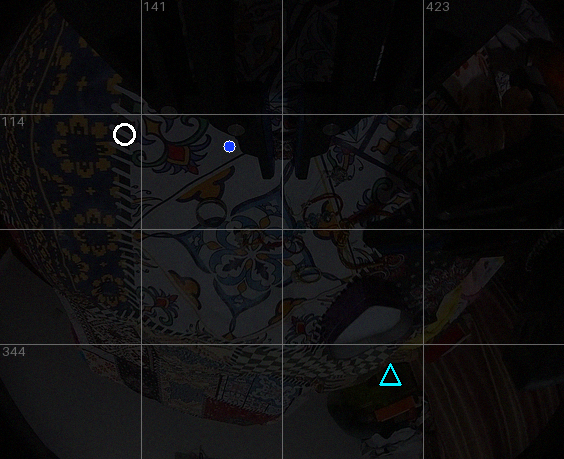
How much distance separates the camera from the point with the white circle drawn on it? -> 7.6 cm
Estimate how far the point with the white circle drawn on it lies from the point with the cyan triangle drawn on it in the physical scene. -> 179.7 cm
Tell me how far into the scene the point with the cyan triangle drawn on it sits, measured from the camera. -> 120.2 cm
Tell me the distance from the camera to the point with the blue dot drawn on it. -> 11.5 cm
